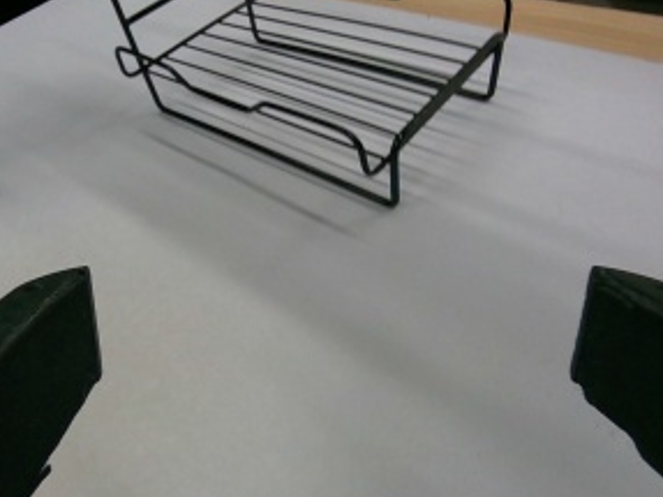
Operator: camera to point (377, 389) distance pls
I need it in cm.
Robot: 20.0 centimetres.
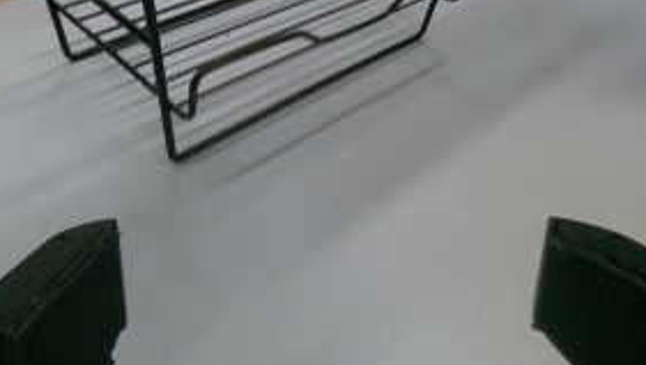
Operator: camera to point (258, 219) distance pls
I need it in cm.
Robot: 22.0 centimetres.
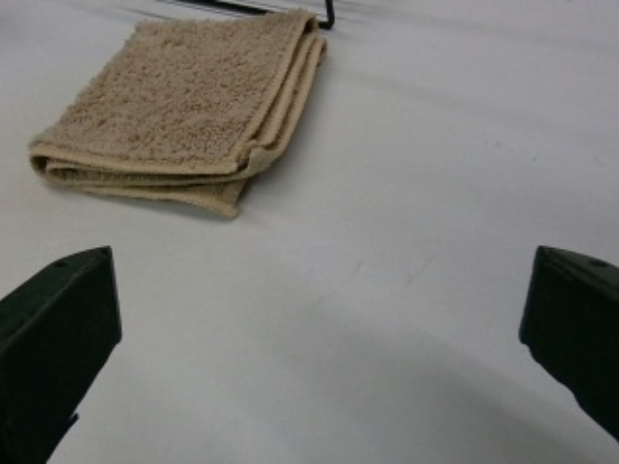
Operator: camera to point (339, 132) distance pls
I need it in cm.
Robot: 20.1 centimetres.
